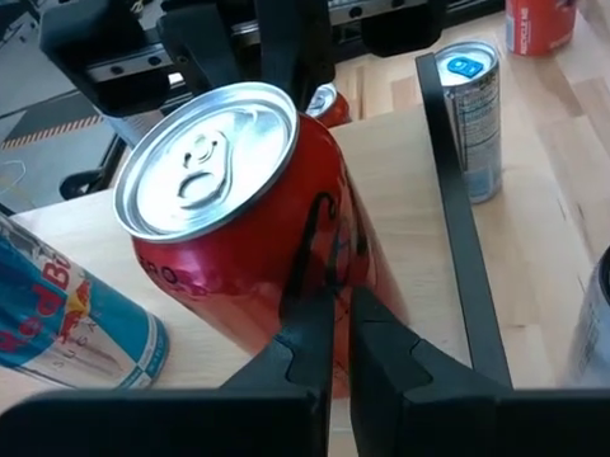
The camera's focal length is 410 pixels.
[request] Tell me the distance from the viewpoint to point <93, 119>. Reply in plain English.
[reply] From the lens, point <93, 119> is about 281cm away.
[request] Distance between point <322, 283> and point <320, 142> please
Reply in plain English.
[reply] The actual distance between point <322, 283> and point <320, 142> is close to 4cm.
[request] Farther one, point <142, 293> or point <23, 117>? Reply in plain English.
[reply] Depth comparison of point <142, 293> and point <23, 117>: the farther is point <23, 117>.
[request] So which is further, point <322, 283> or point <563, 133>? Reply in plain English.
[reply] Measured from the camera, the farther of point <322, 283> and point <563, 133> is point <563, 133>.
